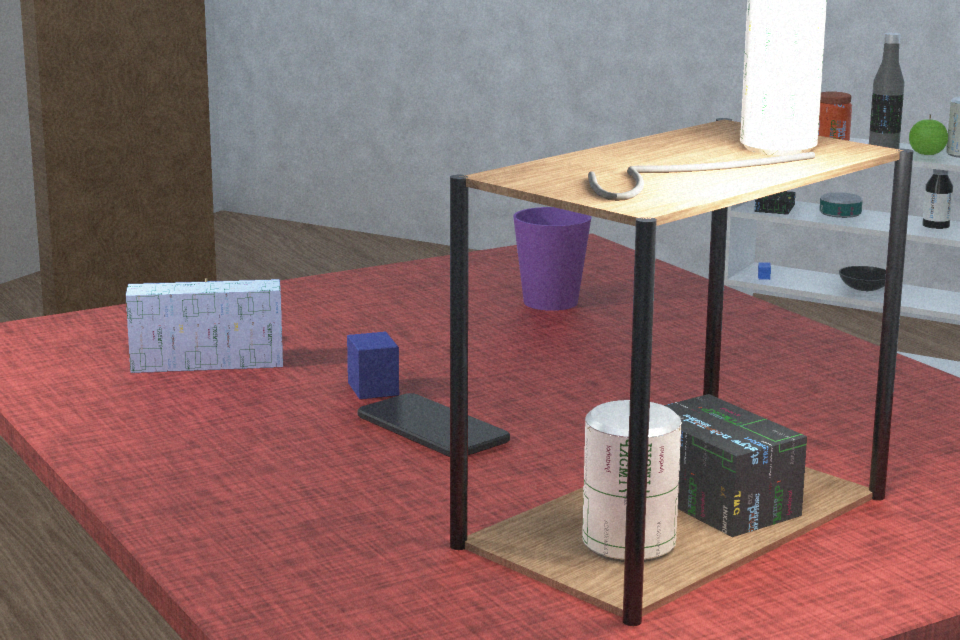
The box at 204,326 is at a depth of 1.77 metres.
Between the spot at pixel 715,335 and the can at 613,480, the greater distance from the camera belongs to the spot at pixel 715,335.
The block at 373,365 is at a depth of 1.70 metres.
